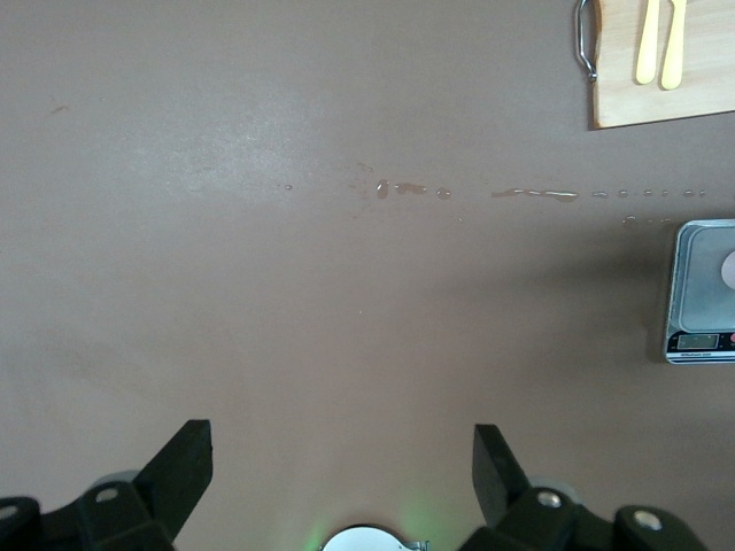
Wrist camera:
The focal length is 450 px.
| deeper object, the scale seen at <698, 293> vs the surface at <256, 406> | The surface at <256, 406> |
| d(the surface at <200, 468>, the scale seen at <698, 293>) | 66 cm |
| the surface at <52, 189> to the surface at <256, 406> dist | 42 cm |
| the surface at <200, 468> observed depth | 14 cm |
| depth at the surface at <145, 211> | 62 cm |
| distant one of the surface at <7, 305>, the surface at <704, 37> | The surface at <7, 305> |
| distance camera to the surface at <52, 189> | 61 cm |
